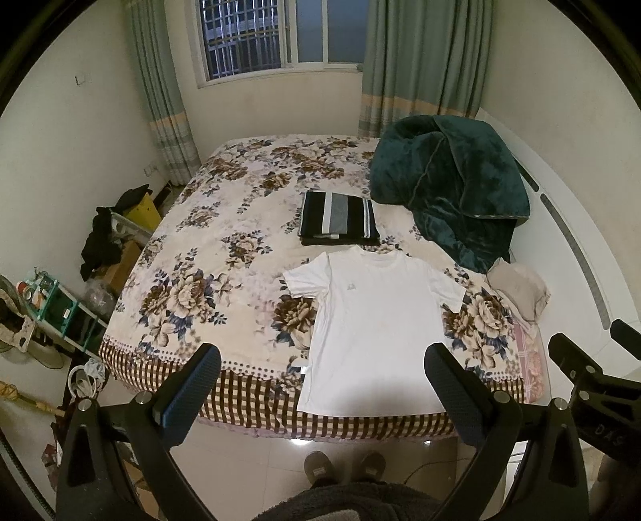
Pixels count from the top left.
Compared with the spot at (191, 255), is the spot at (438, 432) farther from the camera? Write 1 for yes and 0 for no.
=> 0
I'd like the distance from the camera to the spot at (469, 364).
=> Measured from the camera, the spot at (469, 364) is 662 millimetres away.
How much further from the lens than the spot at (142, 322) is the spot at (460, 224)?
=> The additional distance from the camera to the spot at (460, 224), beyond the spot at (142, 322), is 217 millimetres.
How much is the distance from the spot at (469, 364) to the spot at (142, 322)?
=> The spot at (142, 322) lies at a distance from the spot at (469, 364) of about 1183 millimetres.
